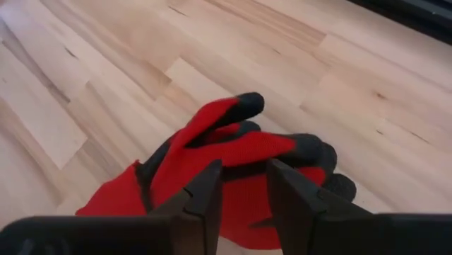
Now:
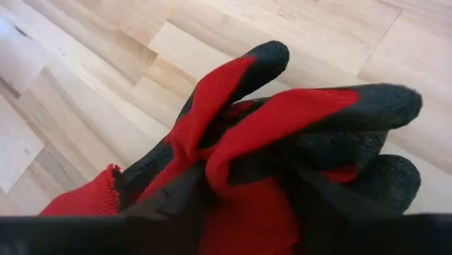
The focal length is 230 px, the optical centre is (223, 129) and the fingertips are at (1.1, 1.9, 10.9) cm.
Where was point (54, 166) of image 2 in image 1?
[94, 152]
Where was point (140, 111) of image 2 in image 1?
[157, 119]
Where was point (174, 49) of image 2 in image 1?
[183, 77]
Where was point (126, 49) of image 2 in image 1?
[149, 74]
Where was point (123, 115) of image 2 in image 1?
[146, 121]
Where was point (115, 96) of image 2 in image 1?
[140, 107]
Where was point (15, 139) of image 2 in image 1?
[67, 133]
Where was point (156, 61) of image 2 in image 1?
[170, 85]
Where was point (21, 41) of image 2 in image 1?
[70, 60]
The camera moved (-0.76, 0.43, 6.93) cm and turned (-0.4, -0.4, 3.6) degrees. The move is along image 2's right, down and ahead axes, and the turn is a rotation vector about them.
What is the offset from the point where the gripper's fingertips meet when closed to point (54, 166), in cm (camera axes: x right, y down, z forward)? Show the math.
Match in image 1: (94, 152)
Lens distortion: small
Corrected for the turn = (94, 152) rotated by (0.4, 0.4, -3.6) degrees = (98, 158)
Parallax in x = 98 - 54 = 44 px
Pixels from centre = 98 - 223 = -125 px
Depth = (focal length × move right - pixels from centre × move ahead) / parallax = (230 × (-0.76) - (-125) × 6.93) / 44 = (-174.8 - (-866.25)) / 44 = 691.45 / 44 = 15.7 cm
Right of the camera ≈ -11.7 cm
Down from the camera ≈ 2.6 cm
Offset = (right, down, depth) - fingertips = (-11.7, 2.6, 15.7) - (1.1, 1.9, 10.9) = (-12.8, 0.7, 4.8) cm
Between the fingers? no
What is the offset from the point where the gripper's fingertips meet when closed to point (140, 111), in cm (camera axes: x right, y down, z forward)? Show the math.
Match in image 1: (157, 119)
Lens distortion: small
Corrected for the turn = (157, 119) rotated by (0.4, 0.4, -3.6) degrees = (158, 122)
Parallax in x = 158 - 140 = 18 px
Pixels from centre = 158 - 223 = -65 px
Depth = (focal length × move right - pixels from centre × move ahead) / parallax = (230 × (-0.76) - (-65) × 6.93) / 18 = (-174.8 - (-450.45)) / 18 = 275.65 / 18 = 15.3 cm
Right of the camera = (x - centre x) × depth / focal length = (140 - 223) × 15.3 / 230 = -5.5 cm
Down from the camera = (y - centre y) × depth / focal length = (111 - 129) × 15.3 / 230 = -1.2 cm
Offset = (right, down, depth) - fingertips = (-5.5, -1.2, 15.3) - (1.1, 1.9, 10.9) = (-6.6, -3.1, 4.4) cm
Between the fingers? no
